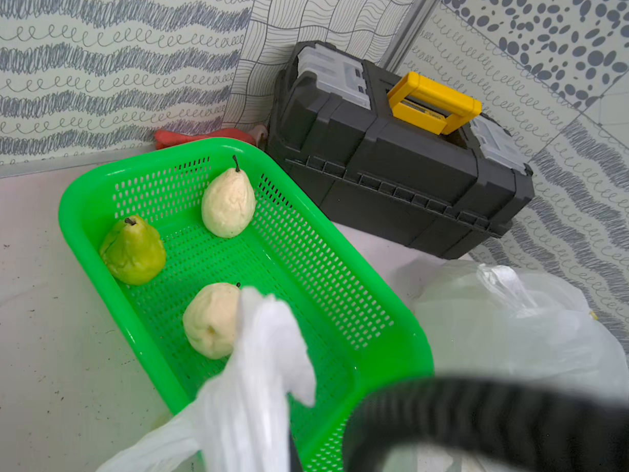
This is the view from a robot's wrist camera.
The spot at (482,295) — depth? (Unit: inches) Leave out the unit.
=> 17.9
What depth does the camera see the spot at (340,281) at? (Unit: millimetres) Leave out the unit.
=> 438
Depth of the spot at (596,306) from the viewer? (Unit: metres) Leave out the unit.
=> 0.666
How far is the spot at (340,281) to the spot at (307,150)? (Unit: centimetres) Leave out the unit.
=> 17.2
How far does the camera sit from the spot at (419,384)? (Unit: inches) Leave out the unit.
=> 2.4
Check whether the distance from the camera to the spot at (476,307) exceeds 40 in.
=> no
